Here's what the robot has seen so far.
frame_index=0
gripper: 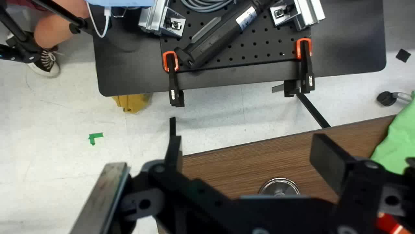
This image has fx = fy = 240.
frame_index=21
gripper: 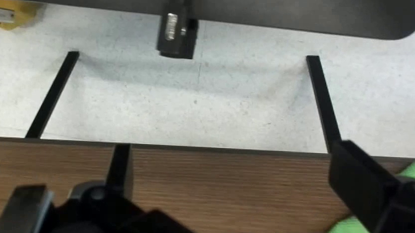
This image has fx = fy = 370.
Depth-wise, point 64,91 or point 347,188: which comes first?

point 347,188

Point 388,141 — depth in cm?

107.9

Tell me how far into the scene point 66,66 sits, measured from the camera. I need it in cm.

98.6

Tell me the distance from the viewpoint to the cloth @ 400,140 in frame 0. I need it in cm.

52.8

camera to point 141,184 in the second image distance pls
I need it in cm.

35.2

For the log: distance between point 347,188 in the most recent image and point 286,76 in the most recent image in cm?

92.9

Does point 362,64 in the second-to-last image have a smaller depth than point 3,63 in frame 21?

yes

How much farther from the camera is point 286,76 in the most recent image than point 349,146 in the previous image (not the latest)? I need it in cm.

52.4

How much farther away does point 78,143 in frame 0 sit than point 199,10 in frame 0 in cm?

76.9

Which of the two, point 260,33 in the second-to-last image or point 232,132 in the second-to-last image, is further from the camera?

point 232,132 in the second-to-last image

